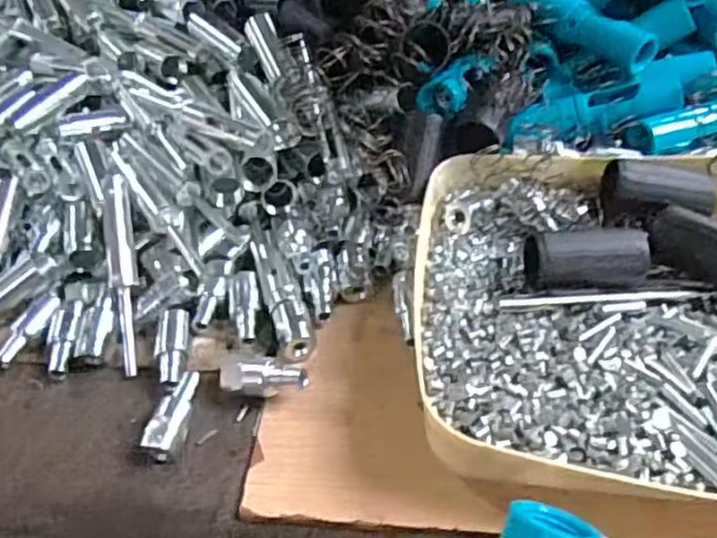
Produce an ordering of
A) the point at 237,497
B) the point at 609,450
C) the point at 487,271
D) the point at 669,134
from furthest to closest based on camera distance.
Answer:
the point at 669,134
the point at 487,271
the point at 237,497
the point at 609,450

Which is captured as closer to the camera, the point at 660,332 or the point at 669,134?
the point at 660,332

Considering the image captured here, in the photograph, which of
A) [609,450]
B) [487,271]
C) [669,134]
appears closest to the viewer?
[609,450]

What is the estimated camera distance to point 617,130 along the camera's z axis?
0.473 meters

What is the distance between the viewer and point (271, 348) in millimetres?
429

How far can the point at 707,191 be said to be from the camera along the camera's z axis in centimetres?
40.7

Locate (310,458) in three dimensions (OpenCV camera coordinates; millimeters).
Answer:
(-26, 102, 375)

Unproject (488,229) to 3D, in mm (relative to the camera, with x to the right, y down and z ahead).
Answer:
(83, -25, 441)

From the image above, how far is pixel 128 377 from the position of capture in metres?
0.429

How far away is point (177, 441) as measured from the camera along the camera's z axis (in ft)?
1.267

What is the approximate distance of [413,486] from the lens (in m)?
0.360

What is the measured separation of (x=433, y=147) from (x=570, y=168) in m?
0.090

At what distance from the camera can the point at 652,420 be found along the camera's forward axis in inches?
12.86

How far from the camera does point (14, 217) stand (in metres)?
0.492

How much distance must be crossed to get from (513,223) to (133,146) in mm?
268

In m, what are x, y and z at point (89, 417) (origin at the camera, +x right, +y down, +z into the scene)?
(-0.161, 0.089, 0.417)

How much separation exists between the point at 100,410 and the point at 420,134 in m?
0.268

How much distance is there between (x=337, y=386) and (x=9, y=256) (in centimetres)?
24.9

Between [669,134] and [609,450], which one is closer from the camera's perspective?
[609,450]

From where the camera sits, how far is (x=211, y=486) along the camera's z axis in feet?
1.216

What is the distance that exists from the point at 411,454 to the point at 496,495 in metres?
0.048

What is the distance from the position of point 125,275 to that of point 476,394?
0.238 metres

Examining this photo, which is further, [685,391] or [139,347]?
[139,347]
